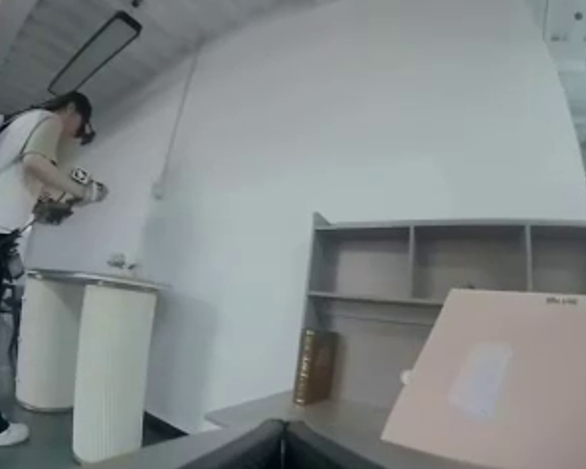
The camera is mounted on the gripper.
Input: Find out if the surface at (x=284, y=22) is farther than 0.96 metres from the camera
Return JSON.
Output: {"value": true}
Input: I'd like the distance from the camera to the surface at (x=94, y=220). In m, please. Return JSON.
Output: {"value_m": 2.072}
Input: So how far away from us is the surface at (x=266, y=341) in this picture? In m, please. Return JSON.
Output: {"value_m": 1.075}
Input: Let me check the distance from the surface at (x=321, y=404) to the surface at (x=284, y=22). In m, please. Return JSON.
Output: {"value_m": 1.954}
